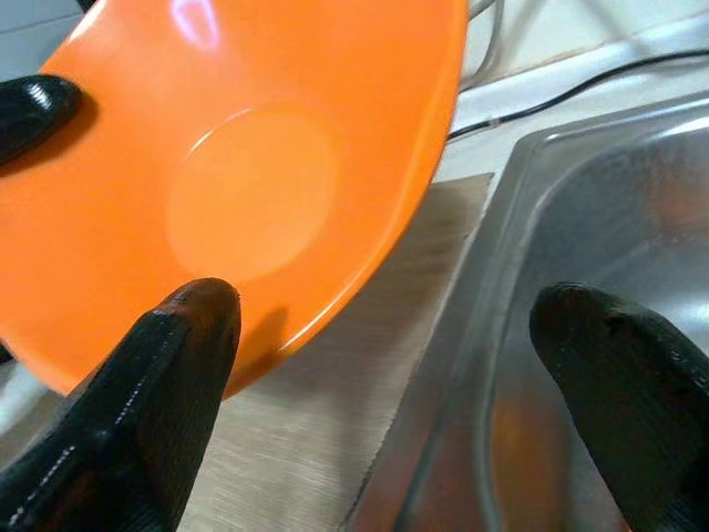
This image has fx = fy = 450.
Checking pixel (245, 134) against pixel (471, 242), the farther from the camera turns out to be pixel (471, 242).
Checking pixel (525, 228) against pixel (30, 151), the farther from the camera turns out to be pixel (525, 228).
Checking pixel (515, 269) against pixel (28, 205), the farther from the camera turns out to be pixel (515, 269).
The distance from pixel (28, 205) to pixel (245, 134) is 95mm.
Pixel (184, 85) has a depth from the camera of 210mm.
The real-world distance between pixel (515, 269) and pixel (525, 228) is approximately 42mm.
Straight-line distance, pixel (184, 85) to pixel (30, 151): 72mm.
